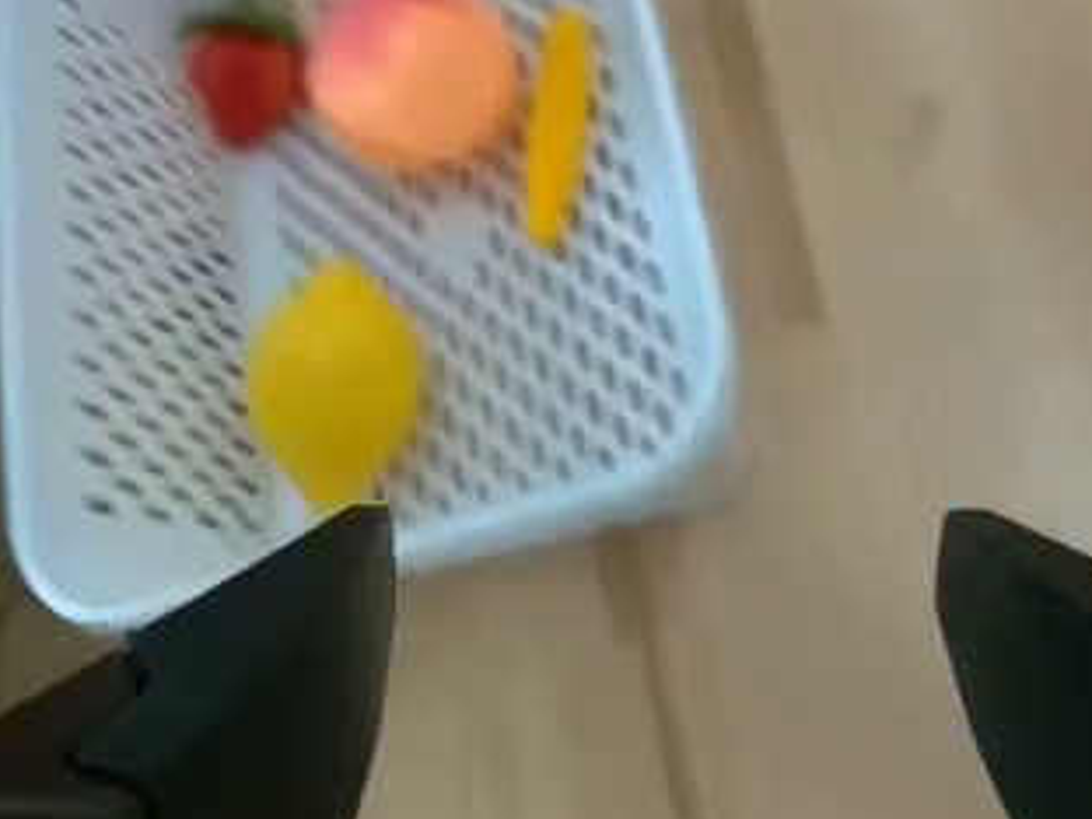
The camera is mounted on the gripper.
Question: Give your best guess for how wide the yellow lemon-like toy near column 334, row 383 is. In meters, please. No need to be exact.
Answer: 0.05 m

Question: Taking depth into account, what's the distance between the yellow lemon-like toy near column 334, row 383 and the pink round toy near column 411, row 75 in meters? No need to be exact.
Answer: 0.08 m

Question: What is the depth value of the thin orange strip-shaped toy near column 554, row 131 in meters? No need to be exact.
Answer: 0.30 m

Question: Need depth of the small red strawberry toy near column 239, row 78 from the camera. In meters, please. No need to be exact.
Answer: 0.32 m

